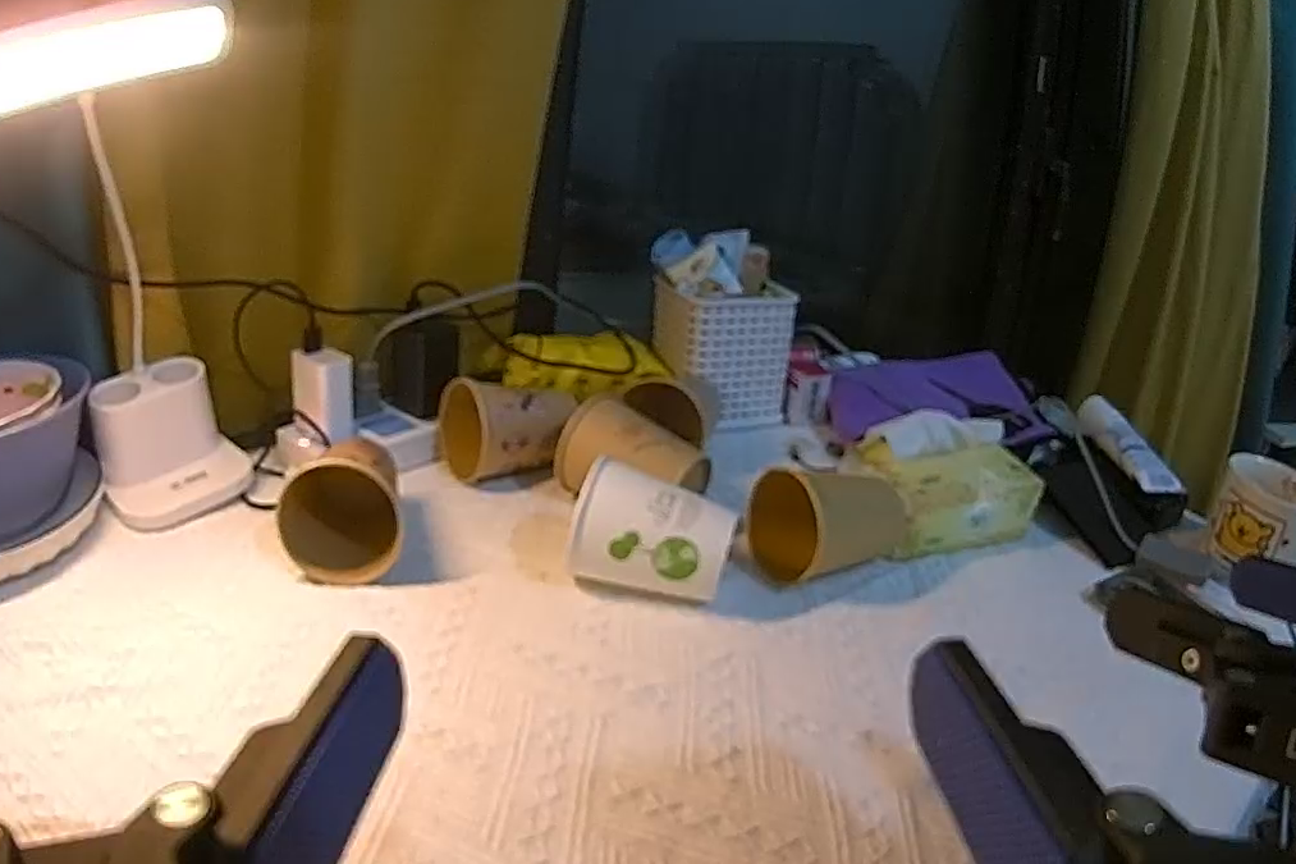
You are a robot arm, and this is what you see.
If the arm must stay on the far side of the desk lamp from the brown cup at <603, 425>, which side of the desk lamp should it be on, left or right? left
Which arrow key, left or right, moves a cursor on this image from the brown cup at <603, 425> toward the desk lamp? left
